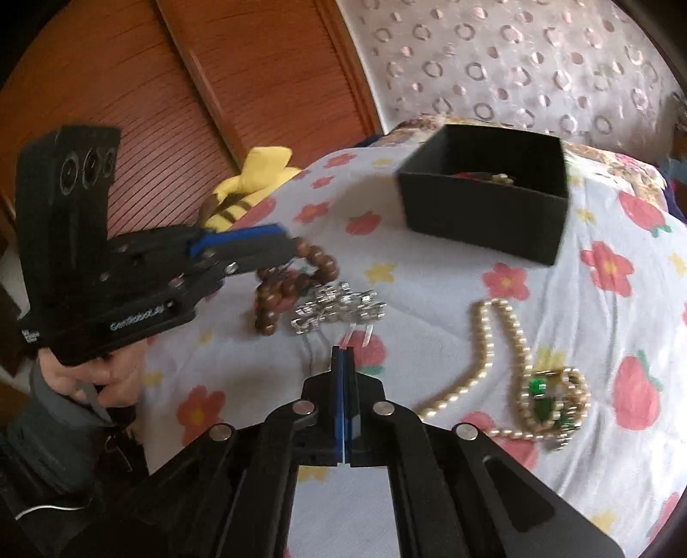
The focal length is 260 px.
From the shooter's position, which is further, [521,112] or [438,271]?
[521,112]

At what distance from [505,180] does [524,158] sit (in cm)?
5.3

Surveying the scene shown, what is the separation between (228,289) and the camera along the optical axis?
0.252 m

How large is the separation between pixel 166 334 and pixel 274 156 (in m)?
0.530

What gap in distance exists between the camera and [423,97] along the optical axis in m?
1.582

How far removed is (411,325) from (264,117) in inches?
36.06

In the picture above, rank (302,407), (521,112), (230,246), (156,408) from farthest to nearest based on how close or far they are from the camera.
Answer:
(521,112)
(156,408)
(230,246)
(302,407)

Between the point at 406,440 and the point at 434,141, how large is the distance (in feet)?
0.802

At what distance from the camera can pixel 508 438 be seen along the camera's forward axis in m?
0.094

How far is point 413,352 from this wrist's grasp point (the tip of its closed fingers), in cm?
4.3

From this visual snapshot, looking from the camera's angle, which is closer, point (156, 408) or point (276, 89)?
point (156, 408)

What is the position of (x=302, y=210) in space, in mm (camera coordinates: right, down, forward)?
(-47, -95, 307)

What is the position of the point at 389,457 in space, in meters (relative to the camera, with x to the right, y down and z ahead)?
(0.014, 0.049, 0.065)

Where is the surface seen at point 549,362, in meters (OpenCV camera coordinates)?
(0.114, 0.040, 0.108)

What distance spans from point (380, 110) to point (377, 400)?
241.6 centimetres

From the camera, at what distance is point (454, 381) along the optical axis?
0.413ft

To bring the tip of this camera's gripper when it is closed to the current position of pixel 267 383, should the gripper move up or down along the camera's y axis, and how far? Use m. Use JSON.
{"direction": "down", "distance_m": 0.026}

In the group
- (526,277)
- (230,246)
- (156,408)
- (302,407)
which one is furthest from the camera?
(156,408)

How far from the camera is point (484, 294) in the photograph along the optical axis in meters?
0.153

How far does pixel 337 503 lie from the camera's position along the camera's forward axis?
10.0cm

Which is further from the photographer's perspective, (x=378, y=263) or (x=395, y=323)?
(x=378, y=263)

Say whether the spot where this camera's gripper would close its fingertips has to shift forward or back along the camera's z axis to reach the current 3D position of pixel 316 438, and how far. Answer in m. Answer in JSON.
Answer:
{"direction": "back", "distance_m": 0.059}

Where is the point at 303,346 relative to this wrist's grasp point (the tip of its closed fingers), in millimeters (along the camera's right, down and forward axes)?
(-27, 2, 46)

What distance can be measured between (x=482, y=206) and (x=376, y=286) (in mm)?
94

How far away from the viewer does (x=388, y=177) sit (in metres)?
0.295

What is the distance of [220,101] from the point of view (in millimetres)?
610

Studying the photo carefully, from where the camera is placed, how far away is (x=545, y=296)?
134 mm
